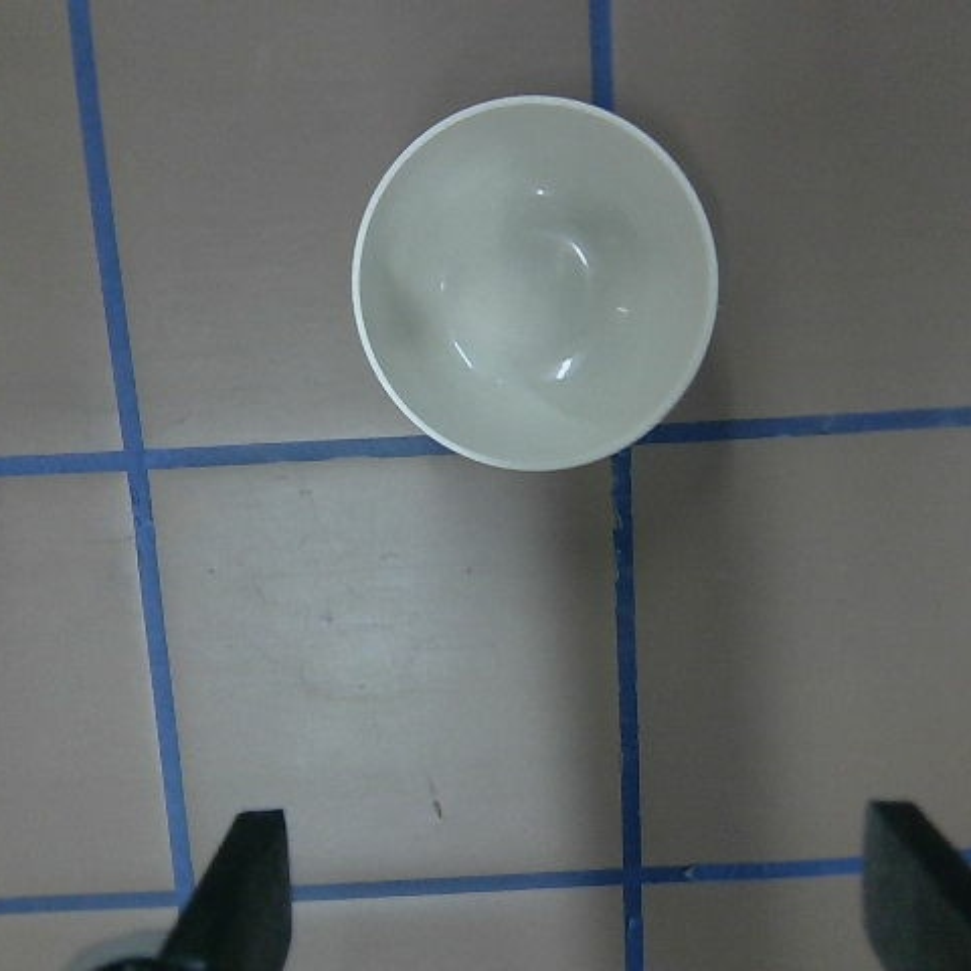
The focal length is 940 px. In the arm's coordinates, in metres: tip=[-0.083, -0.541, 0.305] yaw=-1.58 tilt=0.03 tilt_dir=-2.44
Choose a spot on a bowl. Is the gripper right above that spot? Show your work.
Bowl: pixel (535, 261)
Spot straight below the gripper: (514, 518)
Gap right in the image ≈ 0.012 m
Gap up in the image ≈ 0.126 m
Image right, in the arm's axes = (cos(yaw), sin(yaw)) = (cos(-1.58), sin(-1.58)) = (-0.009, -1.000)
Image up, in the arm's axes = (-sin(yaw), cos(yaw)) = (1.000, -0.009)
Move = gap right × image right + gap up × image up = 0.012 × (-0.009, -1.000) + 0.126 × (1.000, -0.009) = (0.126, -0.013) m
Goal = tip + move = (-0.083, -0.541) + (0.126, -0.013) = (0.043, -0.554) m
Length of the move = √(0.126² + (-0.013)²) = 0.127 m
Lined up (within 0.02 m)? 0.127 ≥ 0.02, so no
